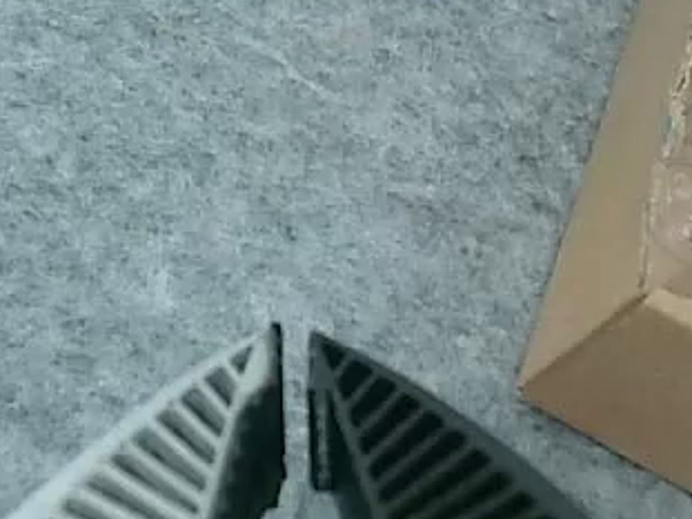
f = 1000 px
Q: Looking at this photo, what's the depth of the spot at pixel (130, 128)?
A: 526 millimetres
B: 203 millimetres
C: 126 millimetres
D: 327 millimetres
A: B
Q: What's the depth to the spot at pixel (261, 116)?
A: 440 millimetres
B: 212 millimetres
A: B
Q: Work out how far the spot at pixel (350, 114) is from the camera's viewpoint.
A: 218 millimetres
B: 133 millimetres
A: A
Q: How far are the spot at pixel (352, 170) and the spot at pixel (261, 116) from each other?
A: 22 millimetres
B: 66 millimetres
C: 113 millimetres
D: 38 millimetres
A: A
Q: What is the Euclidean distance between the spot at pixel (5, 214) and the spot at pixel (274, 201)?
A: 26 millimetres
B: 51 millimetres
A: B
